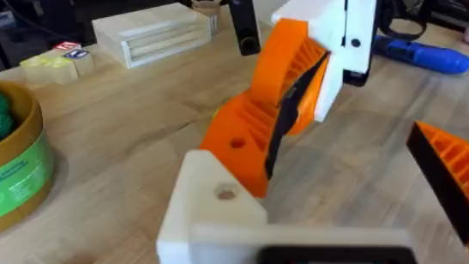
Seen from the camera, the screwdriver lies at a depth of 60.7 centimetres.
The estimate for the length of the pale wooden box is 21.2 centimetres.
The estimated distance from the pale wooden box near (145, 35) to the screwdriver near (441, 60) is 56.3 centimetres.
